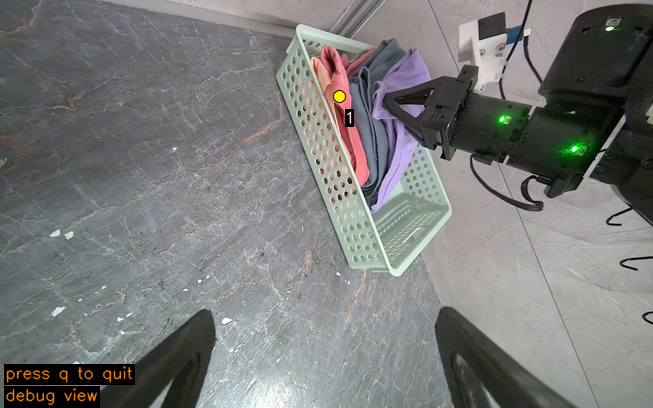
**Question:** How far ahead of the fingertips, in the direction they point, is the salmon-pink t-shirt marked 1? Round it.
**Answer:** That'd be 9 in.

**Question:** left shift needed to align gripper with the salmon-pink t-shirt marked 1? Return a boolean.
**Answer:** False

